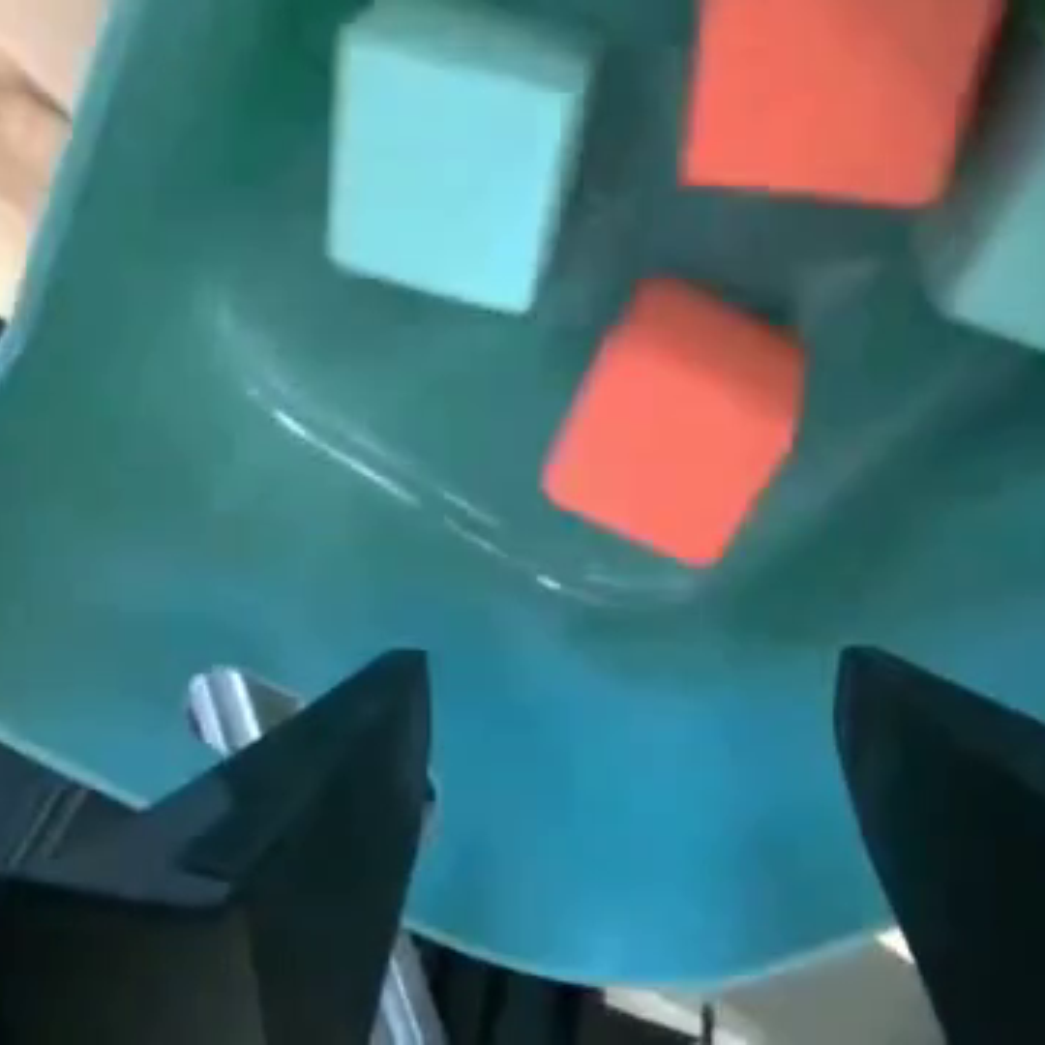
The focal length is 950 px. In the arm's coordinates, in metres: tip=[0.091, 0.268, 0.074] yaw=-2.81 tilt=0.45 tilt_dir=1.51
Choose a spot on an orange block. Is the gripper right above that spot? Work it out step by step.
Orange block: pixel (674, 439)
Where the gripper would land: (683, 431)
Error right in the image ≈ -0.001 m
Error up in the image ≈ -0.002 m
Image right, in the arm's axes = (cos(yaw), sin(yaw)) = (cos(-2.81), sin(-2.81)) = (-0.946, -0.326)
Image up, in the arm's axes = (-sin(yaw), cos(yaw)) = (0.326, -0.946)
Move = error right * image right + error up * image up = -0.001 * (-0.946, -0.326) + (-0.002) * (0.326, -0.946) = (0.000, 0.002) m
New position = tip + move = (0.091, 0.268) + (0.000, 0.002) = (0.091, 0.270) m
Length of the move = sqrt(0.000^2 + 0.002^2) = 0.002 m
Lined up (within 0.02 m)? 0.002 < 0.02, so yes
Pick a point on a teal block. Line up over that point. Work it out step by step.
Teal block: pixel (462, 76)
Where the gripper would land: (683, 431)
Error right in the image ≈ -0.031 m
Error up in the image ≈ 0.050 m
Image right, in the arm's axes = (cos(yaw), sin(yaw)) = (cos(-2.81), sin(-2.81)) = (-0.946, -0.326)
Image up, in the arm's axes = (-sin(yaw), cos(yaw)) = (0.326, -0.946)
Move = error right * image right + error up * image up = -0.031 * (-0.946, -0.326) + 0.050 * (0.326, -0.946) = (0.046, -0.037) m
New position = tip + move = (0.091, 0.268) + (0.046, -0.037) = (0.137, 0.231) m
Length of the move = sqrt(0.046^2 + (-0.037)^2) = 0.059 m
Lined up to begin with (within 0.02 m)? 0.059 >= 0.02, so no
